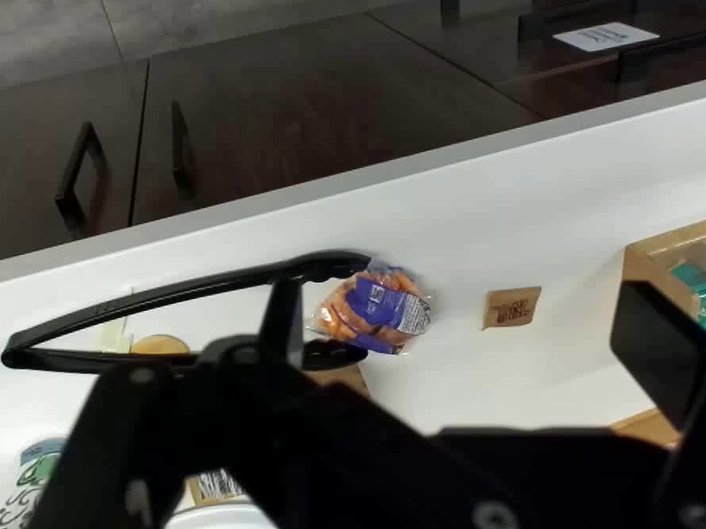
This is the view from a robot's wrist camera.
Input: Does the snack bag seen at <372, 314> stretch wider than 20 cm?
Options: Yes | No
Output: No
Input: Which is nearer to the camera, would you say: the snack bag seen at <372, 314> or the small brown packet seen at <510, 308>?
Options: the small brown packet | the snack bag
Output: the snack bag
